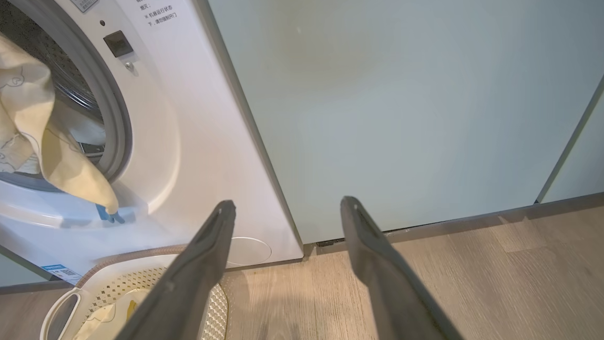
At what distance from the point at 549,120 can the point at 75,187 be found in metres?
0.640

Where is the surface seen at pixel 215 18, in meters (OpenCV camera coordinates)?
(-0.078, -0.137, 0.227)

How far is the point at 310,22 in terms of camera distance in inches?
9.30

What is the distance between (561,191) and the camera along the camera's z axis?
43.2 cm

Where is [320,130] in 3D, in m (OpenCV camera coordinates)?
(0.023, -0.048, 0.317)

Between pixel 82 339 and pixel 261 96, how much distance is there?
553 mm

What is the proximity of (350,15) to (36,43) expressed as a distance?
370 millimetres

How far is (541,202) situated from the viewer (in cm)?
45.1

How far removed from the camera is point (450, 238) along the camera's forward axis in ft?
1.732

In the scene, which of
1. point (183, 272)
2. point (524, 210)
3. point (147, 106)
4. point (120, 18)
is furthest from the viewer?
point (524, 210)

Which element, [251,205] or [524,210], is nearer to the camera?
[251,205]

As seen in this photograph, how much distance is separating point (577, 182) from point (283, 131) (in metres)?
0.496

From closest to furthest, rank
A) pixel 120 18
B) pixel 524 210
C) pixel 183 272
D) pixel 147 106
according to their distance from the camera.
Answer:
pixel 183 272 → pixel 120 18 → pixel 147 106 → pixel 524 210

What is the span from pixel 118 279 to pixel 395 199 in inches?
22.53

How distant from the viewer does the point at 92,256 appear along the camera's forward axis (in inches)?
19.34

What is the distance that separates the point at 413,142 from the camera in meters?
0.340

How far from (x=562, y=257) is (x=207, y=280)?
640mm

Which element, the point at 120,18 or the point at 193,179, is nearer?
the point at 120,18

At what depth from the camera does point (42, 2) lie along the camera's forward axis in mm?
220

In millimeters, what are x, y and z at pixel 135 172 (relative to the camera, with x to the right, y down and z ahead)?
(-250, 4, 371)

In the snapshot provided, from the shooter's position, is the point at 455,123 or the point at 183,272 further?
the point at 455,123

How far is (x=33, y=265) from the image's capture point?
51.6 cm

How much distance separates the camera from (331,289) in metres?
0.500
